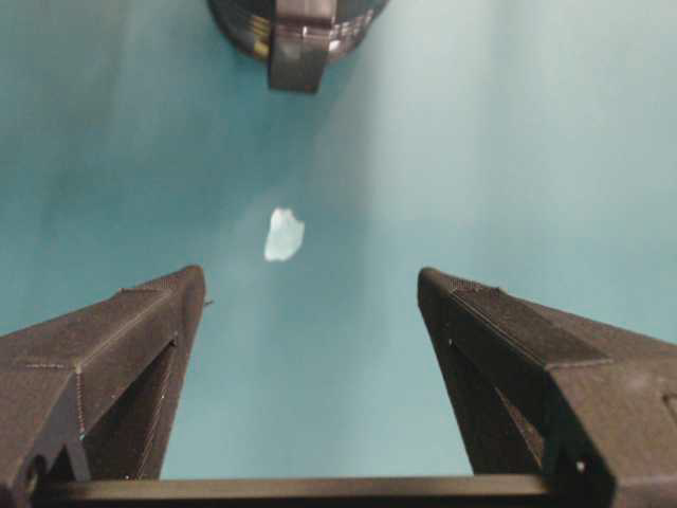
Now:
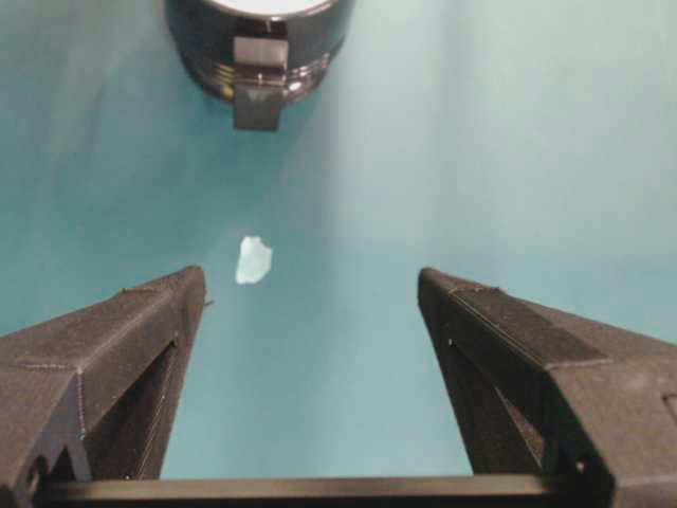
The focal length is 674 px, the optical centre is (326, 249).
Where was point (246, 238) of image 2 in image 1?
[277, 211]
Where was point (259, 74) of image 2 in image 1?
[304, 27]
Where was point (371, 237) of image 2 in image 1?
[412, 216]
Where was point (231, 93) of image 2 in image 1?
[264, 49]
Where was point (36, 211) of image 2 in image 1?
[47, 172]
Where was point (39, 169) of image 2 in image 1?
[51, 127]
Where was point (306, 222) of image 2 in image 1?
[341, 197]
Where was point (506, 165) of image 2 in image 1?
[561, 143]
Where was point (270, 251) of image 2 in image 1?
[302, 225]
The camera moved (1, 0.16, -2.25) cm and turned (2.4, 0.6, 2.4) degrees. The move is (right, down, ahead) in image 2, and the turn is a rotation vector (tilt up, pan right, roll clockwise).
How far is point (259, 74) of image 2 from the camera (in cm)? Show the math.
Same point in image 1: (304, 27)
Lens distortion: small
Corrected for the turn = (304, 27) rotated by (-2.4, -0.6, -2.4) degrees = (289, 59)
Shift in x = 289 - 259 = 30 px
Pixels from centre = 289 - 326 = -37 px
Depth = (focal length * move right - pixels from centre * move ahead) / shift = (674 * 1 - (-37) * (-2.25)) / 30 = (674 - 83.25) / 30 = 590.75 / 30 = 19.7 cm
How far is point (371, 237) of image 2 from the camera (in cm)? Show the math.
Same point in image 1: (412, 216)
Lens distortion: small
Corrected for the turn = (412, 216) rotated by (-2.4, -0.6, -2.4) degrees = (404, 241)
Shift in x = 404 - 371 = 33 px
Pixels from centre = 404 - 326 = 78 px
Depth = (focal length * move right - pixels from centre * move ahead) / shift = (674 * 1 - 78 * (-2.25)) / 33 = (674 - (-175.5)) / 33 = 849.5 / 33 = 25.7 cm
